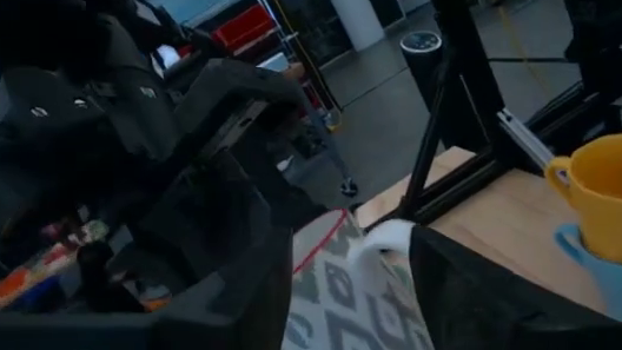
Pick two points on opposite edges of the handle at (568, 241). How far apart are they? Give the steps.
Physical size ~ 3.8 cm
Opposite edges: (564, 224), (573, 258)
Size in pixels = sqrt((573 - 564)**2 + (258 - 224)**2) = 35 px
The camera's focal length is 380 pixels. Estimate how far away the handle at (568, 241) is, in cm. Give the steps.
Distance from the camera = focal length * physical size / size in pixels = 380 * 3.8 / 35 = 41.3 cm
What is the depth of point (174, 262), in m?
0.19
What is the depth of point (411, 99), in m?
3.84
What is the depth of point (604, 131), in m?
0.69
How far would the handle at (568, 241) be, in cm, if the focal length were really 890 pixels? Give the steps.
Distance from the camera = focal length * physical size / size in pixels = 890 * 3.8 / 35 = 96.6 cm
